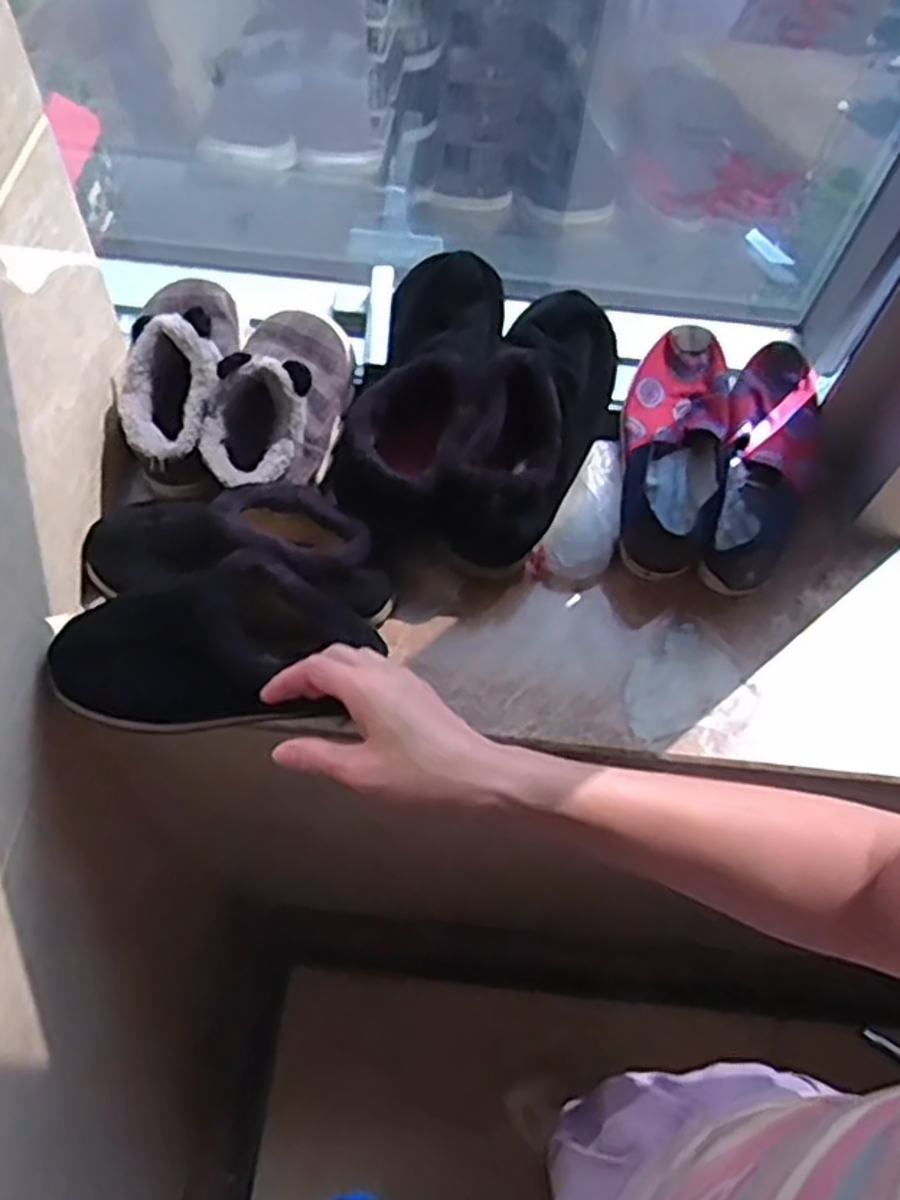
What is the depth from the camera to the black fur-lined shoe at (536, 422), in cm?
70.7
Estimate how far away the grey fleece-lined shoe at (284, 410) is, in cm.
72.1
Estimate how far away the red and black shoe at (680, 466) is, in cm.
74.0
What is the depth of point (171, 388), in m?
0.672
